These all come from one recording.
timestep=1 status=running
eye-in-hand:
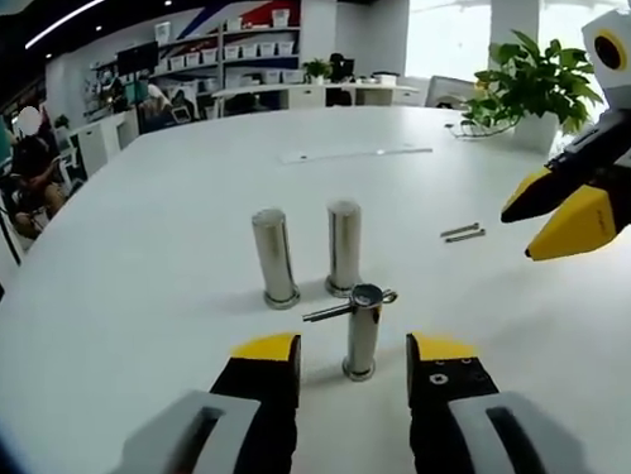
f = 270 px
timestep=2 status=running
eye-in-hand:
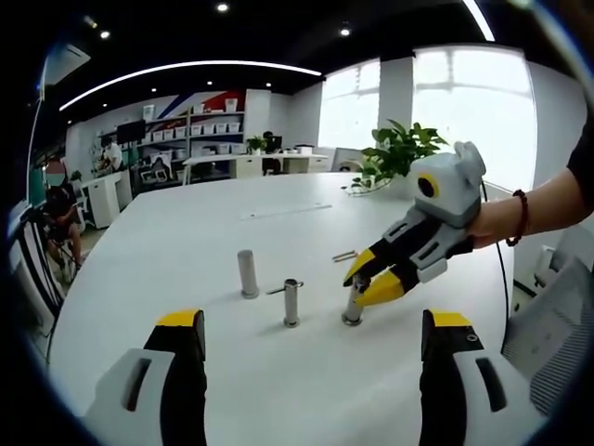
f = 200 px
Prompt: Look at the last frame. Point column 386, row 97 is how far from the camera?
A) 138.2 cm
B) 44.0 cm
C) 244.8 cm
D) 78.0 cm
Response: C) 244.8 cm

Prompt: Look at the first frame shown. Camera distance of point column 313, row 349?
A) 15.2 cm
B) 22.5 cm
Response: A) 15.2 cm

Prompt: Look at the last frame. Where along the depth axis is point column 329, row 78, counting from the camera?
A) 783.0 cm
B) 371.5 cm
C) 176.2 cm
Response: B) 371.5 cm

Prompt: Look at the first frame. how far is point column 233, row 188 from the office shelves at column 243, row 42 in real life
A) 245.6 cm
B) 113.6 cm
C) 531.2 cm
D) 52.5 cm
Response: C) 531.2 cm

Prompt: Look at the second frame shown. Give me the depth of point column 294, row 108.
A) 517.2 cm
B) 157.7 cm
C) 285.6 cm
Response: A) 517.2 cm

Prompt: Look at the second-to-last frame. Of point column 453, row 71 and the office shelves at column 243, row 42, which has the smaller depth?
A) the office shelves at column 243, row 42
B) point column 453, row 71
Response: B) point column 453, row 71

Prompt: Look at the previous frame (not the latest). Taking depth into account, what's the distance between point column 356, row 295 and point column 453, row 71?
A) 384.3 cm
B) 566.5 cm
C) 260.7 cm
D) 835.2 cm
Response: A) 384.3 cm

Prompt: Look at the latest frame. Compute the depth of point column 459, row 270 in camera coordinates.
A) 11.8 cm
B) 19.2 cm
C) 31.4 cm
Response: C) 31.4 cm

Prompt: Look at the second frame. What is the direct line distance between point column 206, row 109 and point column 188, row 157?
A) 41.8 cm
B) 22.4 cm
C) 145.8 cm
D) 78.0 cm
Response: C) 145.8 cm

